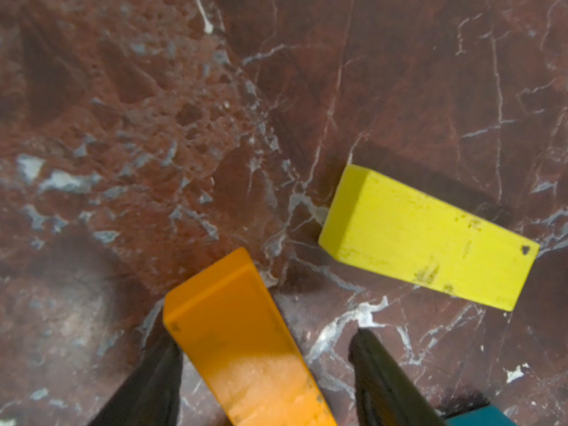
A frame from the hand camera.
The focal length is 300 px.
Query: What's the straight-line gap from fingertip to the orange block at (249, 354)?
Result: The gap is 0.011 meters.
